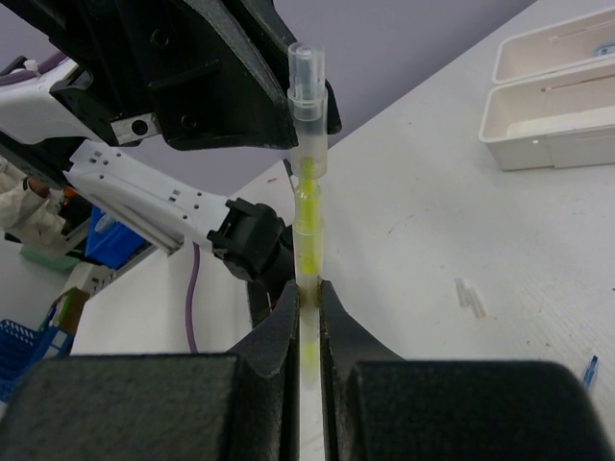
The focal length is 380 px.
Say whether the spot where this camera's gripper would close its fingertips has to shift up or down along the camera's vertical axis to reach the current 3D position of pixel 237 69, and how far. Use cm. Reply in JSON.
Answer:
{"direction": "up", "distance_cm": 6.1}

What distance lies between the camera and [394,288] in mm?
461

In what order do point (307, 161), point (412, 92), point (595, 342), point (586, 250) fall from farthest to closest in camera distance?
point (412, 92) → point (586, 250) → point (595, 342) → point (307, 161)

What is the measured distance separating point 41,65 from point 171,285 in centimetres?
49.5

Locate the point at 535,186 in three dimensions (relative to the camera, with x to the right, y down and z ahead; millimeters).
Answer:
(254, -57, 431)

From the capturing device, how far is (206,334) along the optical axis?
59.7 cm

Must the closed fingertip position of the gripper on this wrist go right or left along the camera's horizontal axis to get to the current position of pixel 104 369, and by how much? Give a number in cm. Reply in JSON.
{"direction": "left", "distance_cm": 1.8}

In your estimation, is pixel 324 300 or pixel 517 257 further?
pixel 517 257

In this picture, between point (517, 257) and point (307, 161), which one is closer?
point (307, 161)

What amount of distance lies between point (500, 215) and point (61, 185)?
0.52m

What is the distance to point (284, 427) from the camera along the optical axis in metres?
0.06

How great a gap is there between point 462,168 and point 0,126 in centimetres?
53.1

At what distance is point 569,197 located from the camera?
402mm

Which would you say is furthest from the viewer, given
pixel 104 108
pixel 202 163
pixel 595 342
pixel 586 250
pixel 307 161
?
pixel 202 163

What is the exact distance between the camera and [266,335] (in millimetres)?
91

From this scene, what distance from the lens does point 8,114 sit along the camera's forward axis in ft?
1.15

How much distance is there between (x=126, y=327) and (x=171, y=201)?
41.9cm

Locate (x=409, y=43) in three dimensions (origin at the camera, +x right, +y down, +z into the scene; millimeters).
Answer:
(167, -340, 662)

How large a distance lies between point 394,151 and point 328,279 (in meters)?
0.23

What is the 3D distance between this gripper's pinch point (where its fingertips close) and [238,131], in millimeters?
64

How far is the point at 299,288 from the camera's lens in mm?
133

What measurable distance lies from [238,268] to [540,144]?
37.0cm

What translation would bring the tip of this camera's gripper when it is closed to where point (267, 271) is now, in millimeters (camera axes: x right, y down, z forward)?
(-61, 28, 346)

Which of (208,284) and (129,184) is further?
(208,284)

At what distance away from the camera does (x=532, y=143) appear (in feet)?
1.33

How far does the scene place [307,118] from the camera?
89 millimetres

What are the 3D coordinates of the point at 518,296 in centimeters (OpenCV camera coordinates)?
(20.3, 6.0, 37.4)
